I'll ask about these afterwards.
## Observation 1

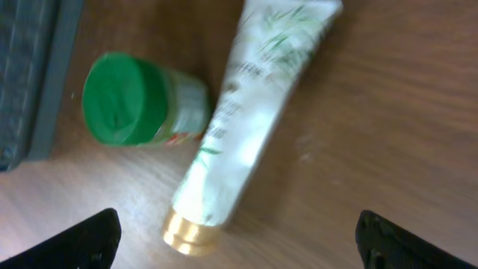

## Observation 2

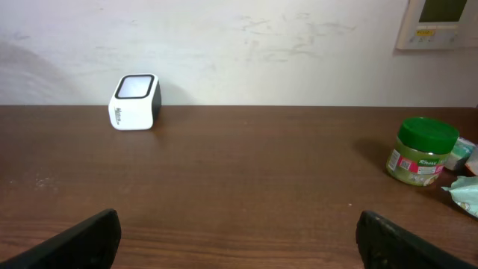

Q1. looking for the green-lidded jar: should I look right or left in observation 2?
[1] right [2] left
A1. 1

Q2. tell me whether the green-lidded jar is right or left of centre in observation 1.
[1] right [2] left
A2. 2

